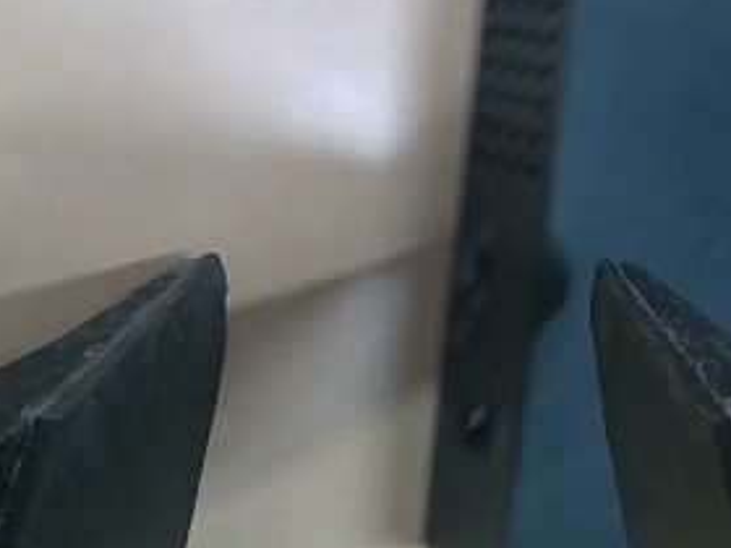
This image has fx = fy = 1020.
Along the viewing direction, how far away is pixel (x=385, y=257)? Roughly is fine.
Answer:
~6 in.
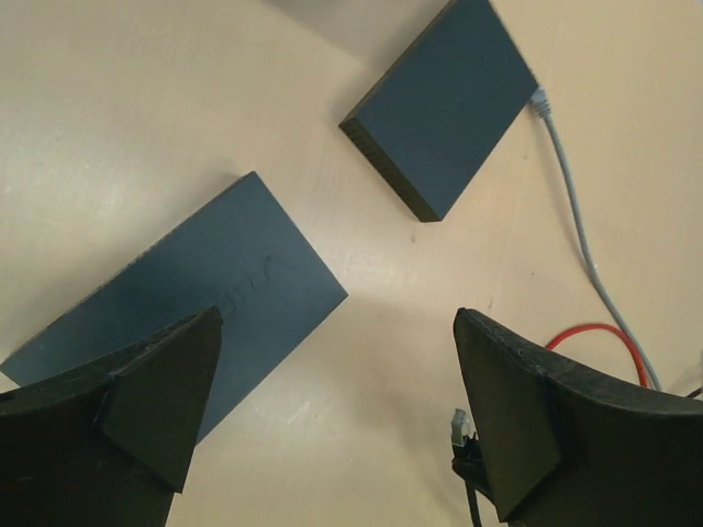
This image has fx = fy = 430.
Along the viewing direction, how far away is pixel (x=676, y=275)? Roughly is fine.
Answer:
~21 in.
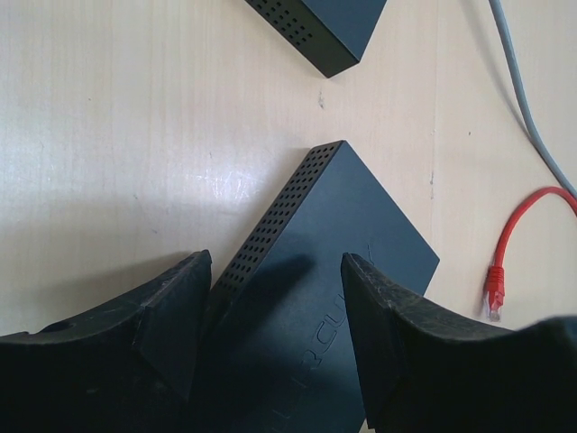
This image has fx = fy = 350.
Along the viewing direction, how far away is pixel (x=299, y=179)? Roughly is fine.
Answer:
~7 in.
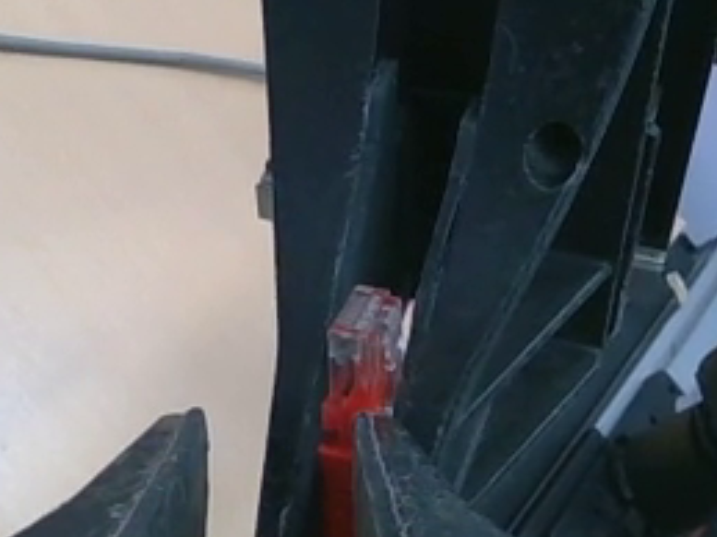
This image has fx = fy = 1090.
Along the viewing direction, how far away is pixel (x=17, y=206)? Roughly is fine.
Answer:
~18 in.
